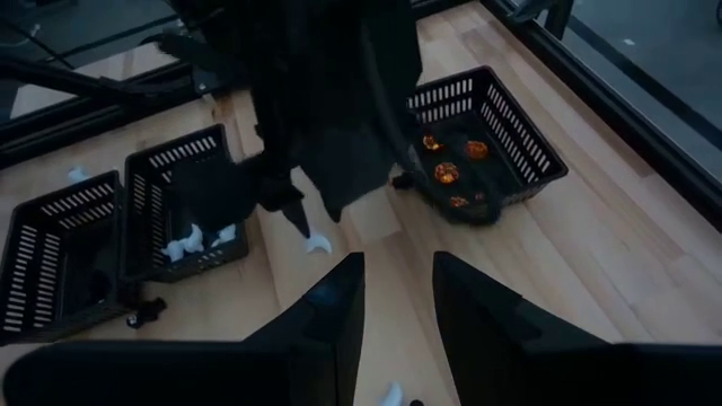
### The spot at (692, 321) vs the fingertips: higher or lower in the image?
Lower.

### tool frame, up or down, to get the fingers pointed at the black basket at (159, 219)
Down.

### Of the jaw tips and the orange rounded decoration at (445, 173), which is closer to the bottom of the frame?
The jaw tips.

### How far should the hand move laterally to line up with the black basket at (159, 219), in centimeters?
23 cm to the left.

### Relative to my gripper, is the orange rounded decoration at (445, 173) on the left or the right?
Right.

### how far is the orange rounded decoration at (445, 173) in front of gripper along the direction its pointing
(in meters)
Approximately 0.28 m.

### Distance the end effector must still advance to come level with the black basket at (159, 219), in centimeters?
Approximately 27 cm.

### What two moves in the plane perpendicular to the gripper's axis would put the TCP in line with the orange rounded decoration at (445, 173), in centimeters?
7 cm to the right, then 5 cm down.

